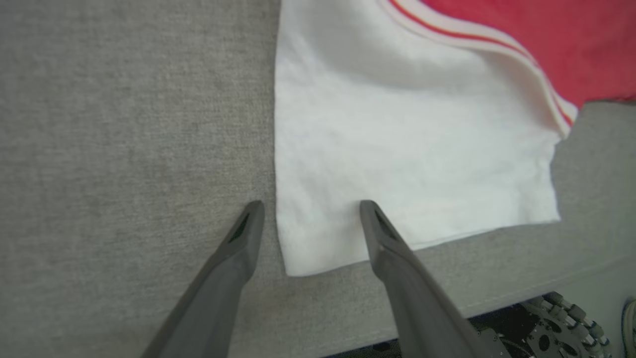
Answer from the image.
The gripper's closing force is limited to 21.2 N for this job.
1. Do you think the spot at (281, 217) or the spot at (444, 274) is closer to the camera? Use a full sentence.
Of the spot at (281, 217) and the spot at (444, 274), the one in front from the camera's view is the spot at (281, 217).
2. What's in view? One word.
Cloth
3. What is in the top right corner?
Red fabric
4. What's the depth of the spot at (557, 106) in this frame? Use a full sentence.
Looking through the camera, the spot at (557, 106) is about 4.2 inches away.
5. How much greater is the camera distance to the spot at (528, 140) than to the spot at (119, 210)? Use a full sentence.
Behind the spot at (119, 210), at a greater camera distance, sits the spot at (528, 140), by 1.3 inches.
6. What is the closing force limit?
The closing force limit is 21.2 N.
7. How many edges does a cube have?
A cube has 12 edges.
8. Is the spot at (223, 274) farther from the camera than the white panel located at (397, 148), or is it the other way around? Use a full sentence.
Looking at the spot at (223, 274) and the white panel located at (397, 148), the one further back is the white panel located at (397, 148).
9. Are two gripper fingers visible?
Yes, two gripper fingers are visible.
